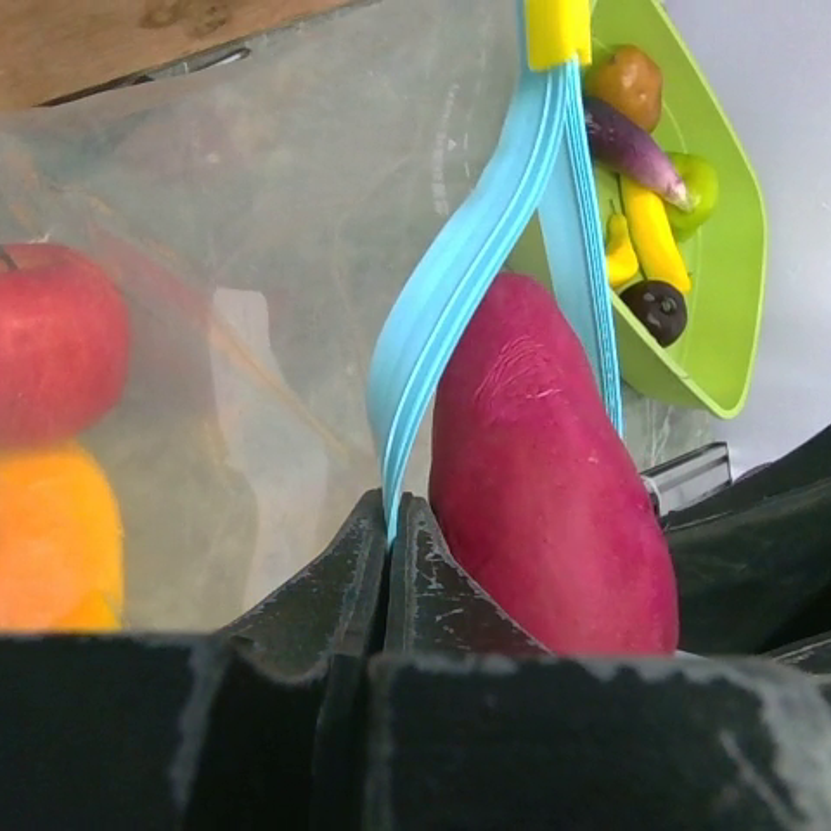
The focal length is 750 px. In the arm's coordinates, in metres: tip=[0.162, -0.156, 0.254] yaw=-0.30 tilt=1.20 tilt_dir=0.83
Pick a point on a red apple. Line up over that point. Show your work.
Red apple: at (12, 333)
Where the gripper would land: (400, 507)
Offset right in the image ≈ -0.018 m
Offset up in the image ≈ 0.059 m
Image right, in the arm's axes = (cos(yaw), sin(yaw)) = (cos(-0.30), sin(-0.30)) = (0.955, -0.296)
Image up, in the arm's axes = (-sin(yaw), cos(yaw)) = (0.296, 0.955)
Move = offset right · image right + offset up · image up = -0.018 · (0.955, -0.296) + 0.059 · (0.296, 0.955) = (0.000, 0.062) m
Goal = tip + move = (0.162, -0.156) + (0.000, 0.062) = (0.162, -0.094) m
Length of the move = √(0.000² + 0.062²) = 0.062 m
Lined up to begin with (within 0.02 m)? 0.062 ≥ 0.02, so no
